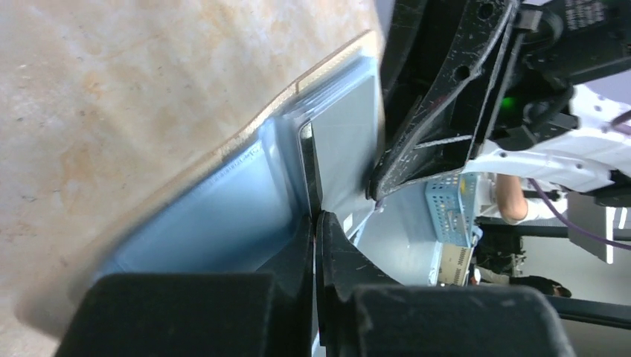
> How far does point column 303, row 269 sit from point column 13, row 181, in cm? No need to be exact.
17 centimetres
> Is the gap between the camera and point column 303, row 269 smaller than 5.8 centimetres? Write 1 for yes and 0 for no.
0
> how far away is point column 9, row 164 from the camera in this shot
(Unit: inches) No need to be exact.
6 inches
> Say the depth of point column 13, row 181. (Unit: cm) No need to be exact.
16 centimetres
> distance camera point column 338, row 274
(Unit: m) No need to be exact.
0.08 metres
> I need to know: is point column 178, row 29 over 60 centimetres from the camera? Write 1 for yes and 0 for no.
0
